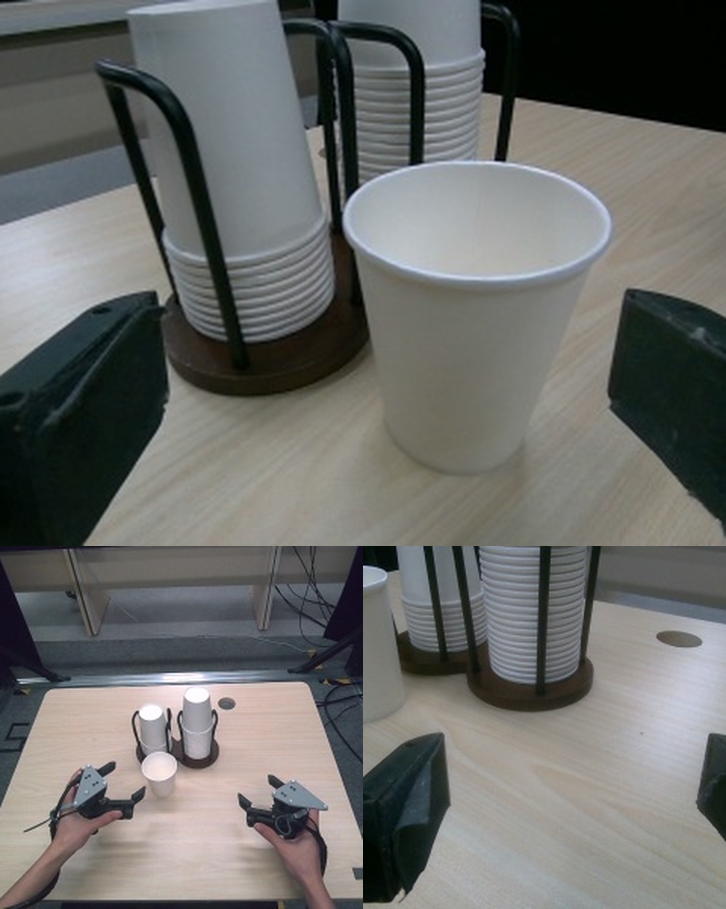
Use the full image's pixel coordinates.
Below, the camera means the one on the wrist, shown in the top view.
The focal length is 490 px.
Camera distance of pixel 600,183? No need to be exact.
=> Pixel 600,183 lies at roughly 14 inches from the camera.
Work out how far pixel 264,428 is from the camera's viewpoint. No need to be exact.
=> Pixel 264,428 appears at a camera distance of 7 inches.
Camera-to-pixel 413,392 range? No need to be exact.
=> The picture puts pixel 413,392 at a depth of 6 inches.
